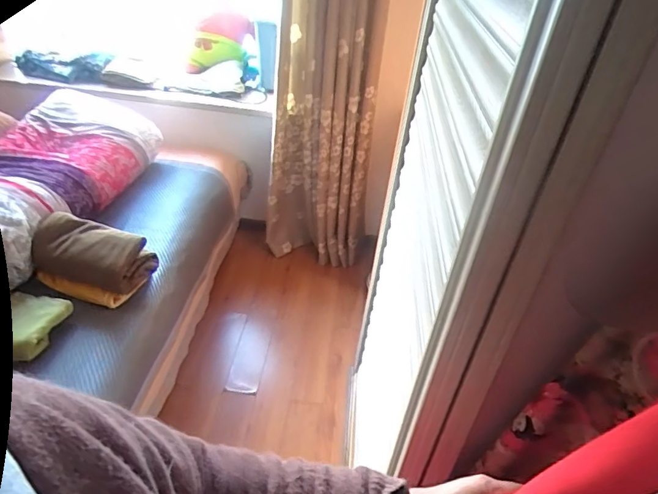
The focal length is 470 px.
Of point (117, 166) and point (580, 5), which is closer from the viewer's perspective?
point (580, 5)

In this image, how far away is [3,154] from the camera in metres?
1.496

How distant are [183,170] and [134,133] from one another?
0.256m

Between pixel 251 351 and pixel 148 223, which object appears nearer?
pixel 148 223

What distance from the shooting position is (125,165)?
182.9 centimetres

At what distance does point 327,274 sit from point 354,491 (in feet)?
6.369

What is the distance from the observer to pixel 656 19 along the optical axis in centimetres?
31.5

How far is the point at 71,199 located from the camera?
1500 mm

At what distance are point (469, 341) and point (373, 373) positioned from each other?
1314mm

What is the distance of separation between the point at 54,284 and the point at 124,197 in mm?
449

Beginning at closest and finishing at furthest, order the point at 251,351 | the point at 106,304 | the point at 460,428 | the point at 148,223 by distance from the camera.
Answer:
the point at 460,428
the point at 106,304
the point at 148,223
the point at 251,351

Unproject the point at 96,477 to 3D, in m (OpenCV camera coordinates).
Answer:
(-0.120, 0.119, 0.240)

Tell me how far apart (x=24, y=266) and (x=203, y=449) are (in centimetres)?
115.3

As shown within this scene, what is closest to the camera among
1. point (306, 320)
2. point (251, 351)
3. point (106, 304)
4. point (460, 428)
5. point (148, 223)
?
point (460, 428)

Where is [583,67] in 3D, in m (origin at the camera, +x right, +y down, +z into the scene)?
(0.177, -0.125, 0.326)

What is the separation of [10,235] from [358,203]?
138.4cm

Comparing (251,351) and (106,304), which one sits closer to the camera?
(106,304)

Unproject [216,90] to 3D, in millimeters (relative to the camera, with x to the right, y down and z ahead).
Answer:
(-555, -773, 2309)

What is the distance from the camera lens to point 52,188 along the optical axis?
147.7 cm

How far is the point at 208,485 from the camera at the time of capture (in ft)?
1.329

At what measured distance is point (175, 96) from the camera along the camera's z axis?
2219mm

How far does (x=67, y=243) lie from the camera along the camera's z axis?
4.364 feet

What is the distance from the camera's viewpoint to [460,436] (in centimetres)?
59.5
